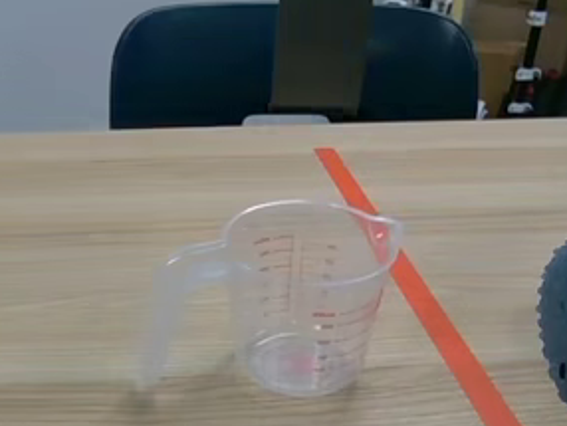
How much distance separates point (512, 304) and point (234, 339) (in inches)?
8.07

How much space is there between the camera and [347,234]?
0.46m

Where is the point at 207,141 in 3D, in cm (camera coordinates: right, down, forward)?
(-7.5, -6.9, 76.4)

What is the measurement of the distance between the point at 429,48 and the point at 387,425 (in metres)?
0.64

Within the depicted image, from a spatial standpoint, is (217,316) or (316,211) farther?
(217,316)

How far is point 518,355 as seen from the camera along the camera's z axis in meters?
0.50

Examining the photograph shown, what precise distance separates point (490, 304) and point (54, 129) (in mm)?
952

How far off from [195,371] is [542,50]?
2.47m

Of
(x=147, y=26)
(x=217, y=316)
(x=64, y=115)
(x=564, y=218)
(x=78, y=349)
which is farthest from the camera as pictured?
(x=64, y=115)

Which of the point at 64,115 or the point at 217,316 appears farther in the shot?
the point at 64,115

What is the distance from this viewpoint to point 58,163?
69.8 cm

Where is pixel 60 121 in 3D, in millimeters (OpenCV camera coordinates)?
(-380, -157, 1306)

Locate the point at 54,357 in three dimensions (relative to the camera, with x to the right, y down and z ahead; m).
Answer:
(-0.137, 0.087, 0.450)

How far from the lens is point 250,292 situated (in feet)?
1.35

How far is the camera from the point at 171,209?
0.63 meters

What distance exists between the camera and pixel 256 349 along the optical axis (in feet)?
1.42

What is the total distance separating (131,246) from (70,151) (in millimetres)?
192

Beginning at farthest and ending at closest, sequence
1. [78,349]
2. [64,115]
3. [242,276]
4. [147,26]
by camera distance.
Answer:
1. [64,115]
2. [147,26]
3. [78,349]
4. [242,276]

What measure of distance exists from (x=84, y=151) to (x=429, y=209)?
0.32 metres

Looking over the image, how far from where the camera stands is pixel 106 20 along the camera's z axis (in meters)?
1.29

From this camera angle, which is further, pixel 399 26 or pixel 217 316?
pixel 399 26

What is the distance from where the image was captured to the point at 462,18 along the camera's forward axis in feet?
8.91

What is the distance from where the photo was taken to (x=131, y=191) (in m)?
0.66
